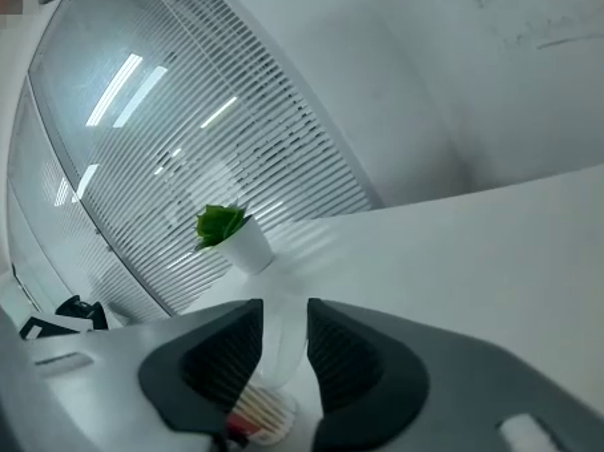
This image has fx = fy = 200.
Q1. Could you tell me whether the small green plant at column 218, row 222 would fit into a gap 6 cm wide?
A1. No

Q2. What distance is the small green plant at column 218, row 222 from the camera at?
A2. 37.6 cm

